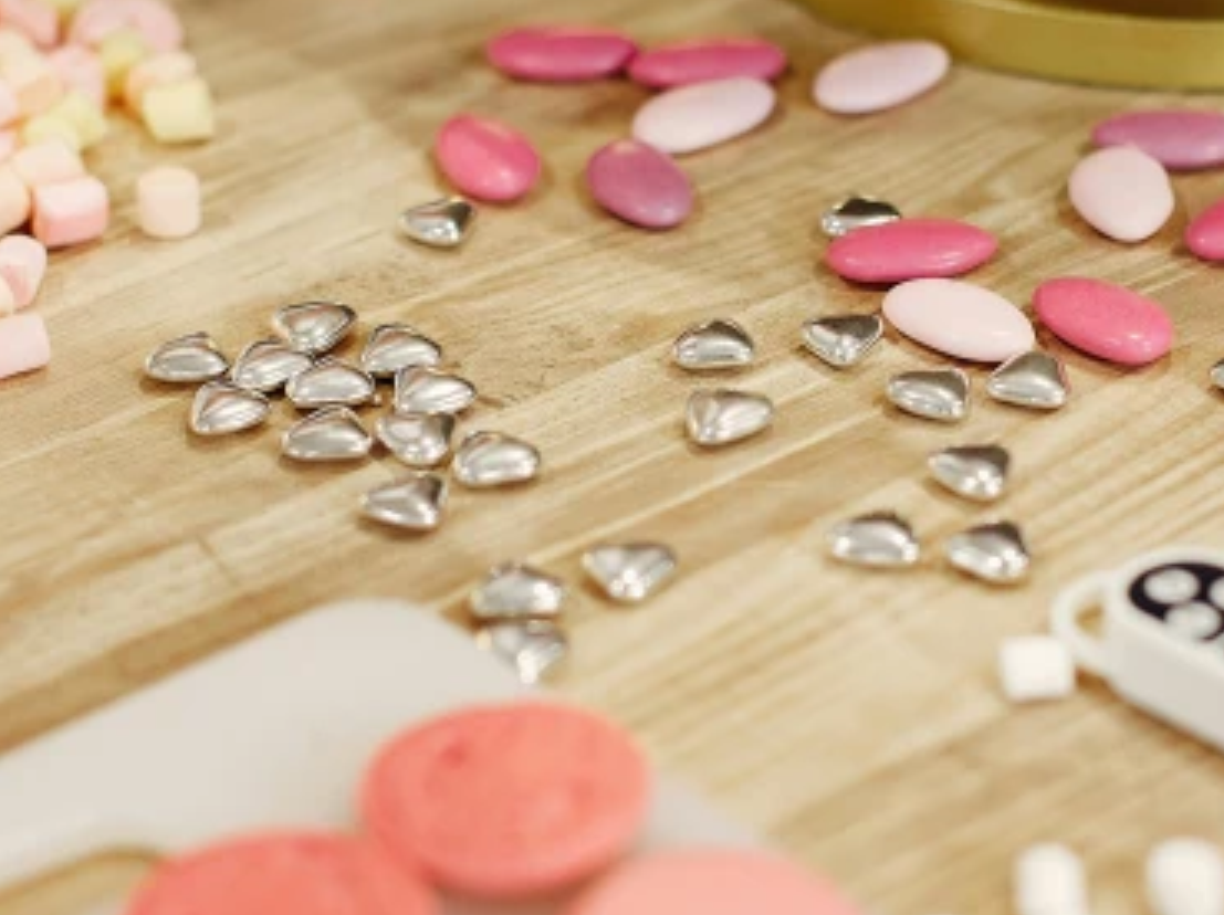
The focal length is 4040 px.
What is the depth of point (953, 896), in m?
0.574
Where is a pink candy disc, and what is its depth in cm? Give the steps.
Pixel: (910, 250)
Edges: (824, 260), (1000, 243)
Size in the image = √((1000 - 824)² + (260 - 243)²) = 177 px
Real size ≈ 3.0 cm
Distance = focal length × real size / size in the image = 4040 × 3.0 / 177 = 68.5 cm
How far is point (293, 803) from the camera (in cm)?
58.2
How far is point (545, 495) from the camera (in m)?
0.655
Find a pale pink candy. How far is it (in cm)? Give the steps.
Pixel: (956, 319)
Edges: (884, 300), (1036, 339)
Size in the image = √((1036 - 884)² + (339 - 300)²) = 157 px
Real size ≈ 2.6 cm
Distance = focal length × real size / size in the image = 4040 × 2.6 / 157 = 66.9 cm
